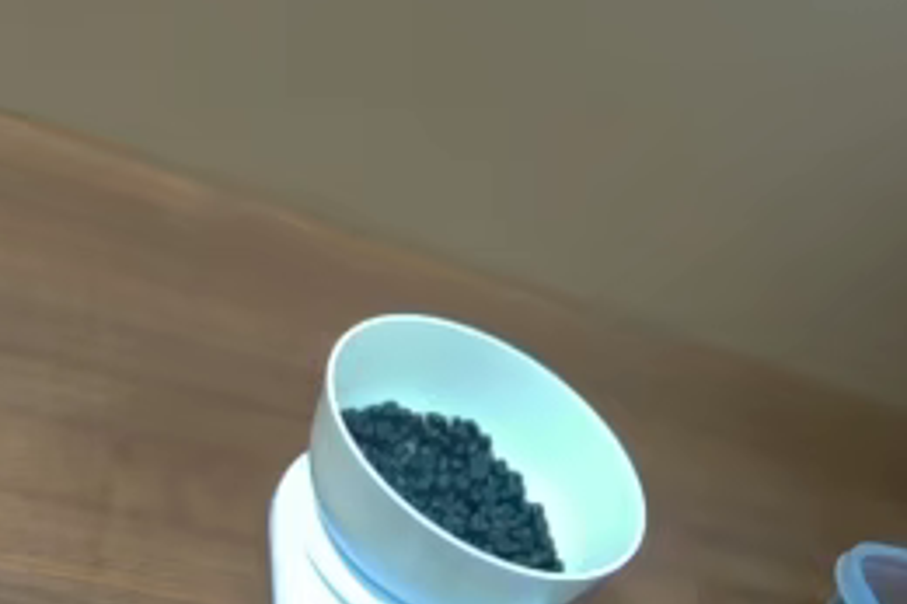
- Give me the width of the white bowl, please. In mm, please. No need to be exact.
- 158 mm
- Estimate the camera's range to the white bowl. In mm, please. No need to be exact.
- 584 mm
